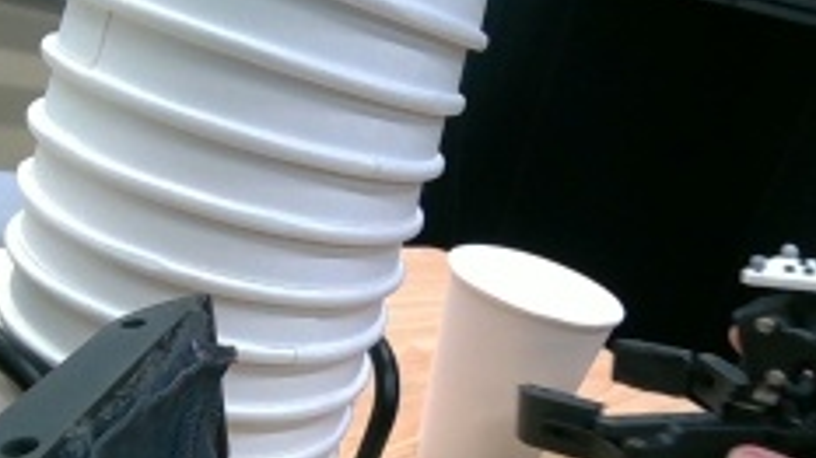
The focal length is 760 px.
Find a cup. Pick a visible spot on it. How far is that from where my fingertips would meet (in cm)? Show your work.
Where the fingertips would meet: pixel (532, 335), depth ≈ 11.2 cm
Cup: pixel (530, 319), depth ≈ 33.6 cm
Forward = object depth - fingertip depth = 33.6 - 11.2 = 22.4 cm
Right of the fingertips ≈ 1.9 cm
Down from the fingertips ≈ -0.3 cm
Straight-line distance = √(forward² + right² + down²) = √(22.4² + 1.9² + (-0.3)²) = 22.5 cm
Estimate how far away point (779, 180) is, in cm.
122.1
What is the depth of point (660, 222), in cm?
136.6
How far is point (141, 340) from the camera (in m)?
0.082
